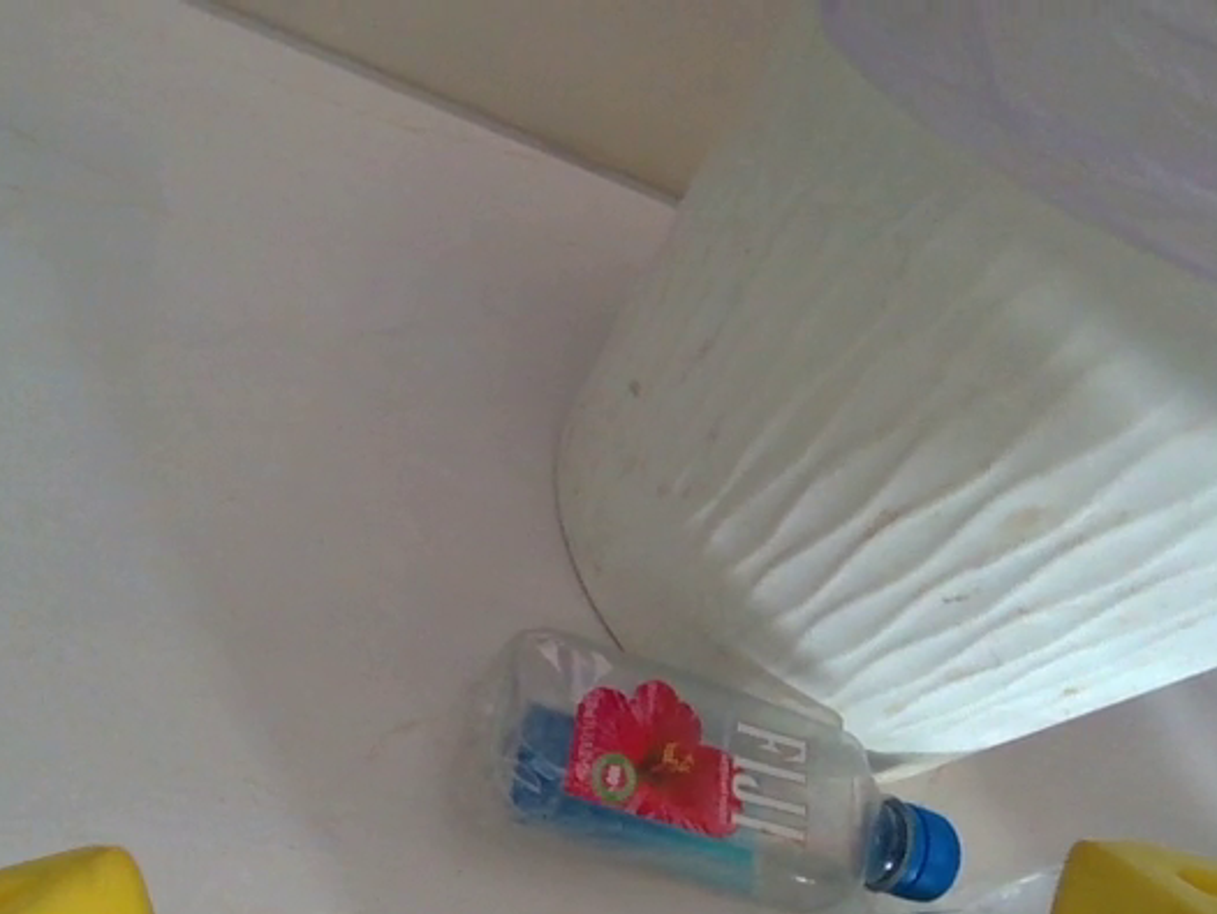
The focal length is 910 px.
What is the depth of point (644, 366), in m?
0.281
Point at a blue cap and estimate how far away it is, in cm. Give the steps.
Location: (935, 854)
Endpoints: (922, 902), (935, 812)
Span in the image = √((935 − 922)² + (902 − 812)²) = 91 px
Physical span ≈ 2.8 cm
Depth = focal length × physical span / span in the image = 910 × 2.8 / 91 = 28.0 cm
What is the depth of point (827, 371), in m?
0.216
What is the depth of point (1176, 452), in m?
0.178
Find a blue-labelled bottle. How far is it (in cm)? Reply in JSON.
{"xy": [642, 762], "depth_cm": 25.1}
